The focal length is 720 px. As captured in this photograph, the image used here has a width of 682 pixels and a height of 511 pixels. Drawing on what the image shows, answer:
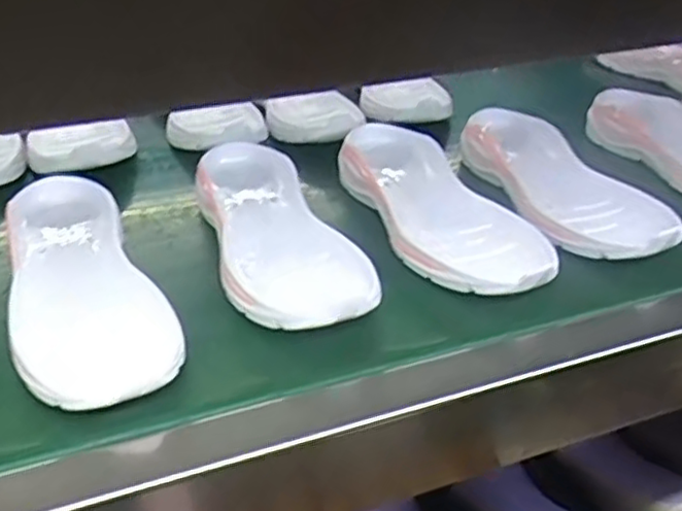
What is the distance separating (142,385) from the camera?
1.336 feet

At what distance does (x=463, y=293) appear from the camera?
513 mm

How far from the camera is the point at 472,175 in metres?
0.67

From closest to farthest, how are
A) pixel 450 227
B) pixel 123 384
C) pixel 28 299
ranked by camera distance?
pixel 123 384
pixel 28 299
pixel 450 227

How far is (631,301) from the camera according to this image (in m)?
0.51

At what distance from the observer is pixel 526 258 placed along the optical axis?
0.51 metres

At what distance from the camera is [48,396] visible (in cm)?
41.2

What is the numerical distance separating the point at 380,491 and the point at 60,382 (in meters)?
0.52

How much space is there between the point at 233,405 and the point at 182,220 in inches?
8.74

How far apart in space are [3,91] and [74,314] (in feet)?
0.83

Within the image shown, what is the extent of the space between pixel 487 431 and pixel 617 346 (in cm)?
35.3

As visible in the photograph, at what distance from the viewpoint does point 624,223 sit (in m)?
0.55

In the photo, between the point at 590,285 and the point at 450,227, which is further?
the point at 450,227

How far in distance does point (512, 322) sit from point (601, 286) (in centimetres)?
7.4

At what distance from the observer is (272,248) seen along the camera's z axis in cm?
54.5

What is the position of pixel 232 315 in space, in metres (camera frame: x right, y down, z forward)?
(-0.076, 0.042, 0.500)

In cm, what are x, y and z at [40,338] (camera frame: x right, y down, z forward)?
(-18.5, 5.1, 44.0)

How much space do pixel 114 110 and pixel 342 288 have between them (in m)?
0.25

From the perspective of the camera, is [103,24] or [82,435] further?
[103,24]

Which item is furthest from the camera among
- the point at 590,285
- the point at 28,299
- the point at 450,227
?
the point at 450,227

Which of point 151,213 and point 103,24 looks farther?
point 151,213

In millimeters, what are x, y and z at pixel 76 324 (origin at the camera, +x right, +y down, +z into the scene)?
(-166, 43, 451)

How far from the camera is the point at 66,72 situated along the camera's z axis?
0.58m
